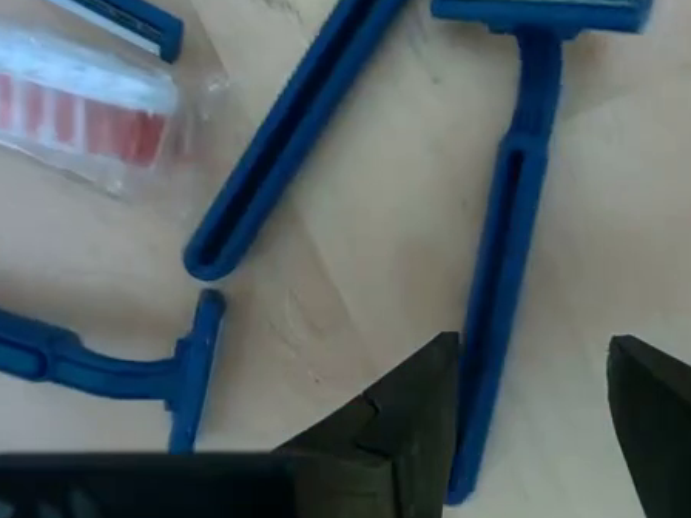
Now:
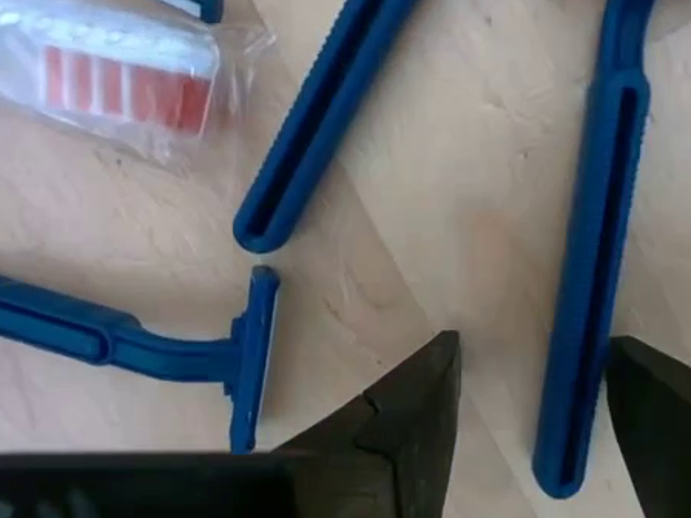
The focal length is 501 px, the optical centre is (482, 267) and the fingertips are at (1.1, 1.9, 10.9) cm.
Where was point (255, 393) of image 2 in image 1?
[196, 410]
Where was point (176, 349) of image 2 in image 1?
[117, 368]
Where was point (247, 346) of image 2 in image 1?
[191, 365]
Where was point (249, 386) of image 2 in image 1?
[190, 403]
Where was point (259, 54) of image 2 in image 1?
[218, 96]
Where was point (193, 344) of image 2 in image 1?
[135, 363]
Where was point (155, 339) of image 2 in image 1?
[96, 358]
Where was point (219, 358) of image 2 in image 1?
[161, 377]
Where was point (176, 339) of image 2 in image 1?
[118, 359]
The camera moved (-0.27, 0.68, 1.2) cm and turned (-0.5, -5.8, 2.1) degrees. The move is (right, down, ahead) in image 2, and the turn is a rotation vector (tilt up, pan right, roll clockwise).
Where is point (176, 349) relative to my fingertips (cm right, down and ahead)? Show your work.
Match in image 1: (117, 368)
Lens distortion: small
Without the rotation = (117, 368) rotated by (0.5, 5.8, -2.1) degrees = (194, 369)
Parallax in y = 369 - 349 = 20 px
Pixels from centre = 369 - 267 = 102 px
Depth = (focal length × move down - pixels from centre × move ahead) / parallax = (501 × 0.68 - 102 × 1.2) / 20 = (340.68 - 122.4) / 20 = 218.28 / 20 = 10.9 cm
Right of the camera = (x - centre x) × depth / focal length = (176 - 482) × 10.9 / 501 = -6.7 cm
Down from the camera = (y - centre y) × depth / focal length = (349 - 267) × 10.9 / 501 = 1.8 cm
Offset = (right, down, depth) - fingertips = (-6.7, 1.8, 10.9) - (1.1, 1.9, 10.9) = (-7.8, -0.1, 0.0) cm
Is that point where the fingertips would close? no
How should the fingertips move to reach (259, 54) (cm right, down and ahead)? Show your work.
Match in image 1: (218, 96)
Lens distortion: small
Without the rotation = (218, 96) rotated by (0.5, 5.8, -2.1) degrees = (273, 108)
Parallax in y = 108 - 54 = 54 px
Pixels from centre = 108 - 267 = -159 px
Depth = (focal length × move down - pixels from centre × move ahead) / parallax = (501 × 0.68 - (-159) × 1.2) / 54 = (340.68 - (-190.8)) / 54 = 531.48 / 54 = 9.8 cm
Right of the camera = (x - centre x) × depth / focal length = (259 - 482) × 9.8 / 501 = -4.4 cm
Down from the camera = (y - centre y) × depth / focal length = (54 - 267) × 9.8 / 501 = -4.2 cm
Offset = (right, down, depth) - fingertips = (-4.4, -4.2, 9.8) - (1.1, 1.9, 10.9) = (-5.5, -6.1, -1.1) cm
Is that point where the fingertips would close? no
